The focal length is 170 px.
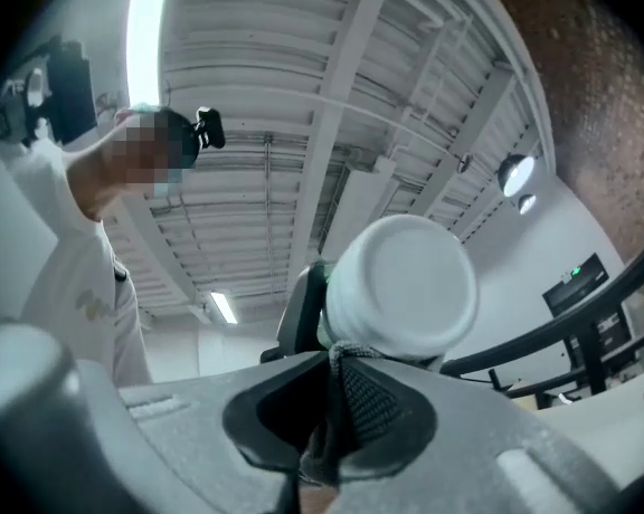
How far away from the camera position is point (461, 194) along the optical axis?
8.673 feet

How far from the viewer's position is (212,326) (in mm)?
3336

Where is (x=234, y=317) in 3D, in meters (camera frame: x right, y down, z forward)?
(-1.527, 1.027, 2.659)

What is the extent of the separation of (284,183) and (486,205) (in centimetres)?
404.6

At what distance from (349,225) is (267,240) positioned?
1.184 meters

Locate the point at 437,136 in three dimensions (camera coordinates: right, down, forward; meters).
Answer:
(1.444, -1.585, 1.648)

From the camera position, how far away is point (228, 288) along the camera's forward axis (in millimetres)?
3046

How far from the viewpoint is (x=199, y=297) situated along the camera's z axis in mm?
2783

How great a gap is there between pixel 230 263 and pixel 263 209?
3.714ft

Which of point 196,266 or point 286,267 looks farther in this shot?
point 286,267

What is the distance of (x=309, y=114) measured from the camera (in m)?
1.298

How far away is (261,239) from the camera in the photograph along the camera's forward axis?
236.4 cm

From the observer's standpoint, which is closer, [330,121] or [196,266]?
[330,121]

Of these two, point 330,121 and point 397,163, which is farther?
point 397,163

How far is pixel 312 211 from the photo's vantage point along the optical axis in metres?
1.847

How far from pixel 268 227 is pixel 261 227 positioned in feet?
0.338

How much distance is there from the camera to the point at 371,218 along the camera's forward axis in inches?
84.94

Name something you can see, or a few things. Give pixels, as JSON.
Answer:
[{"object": "cloth", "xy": [352, 410]}]
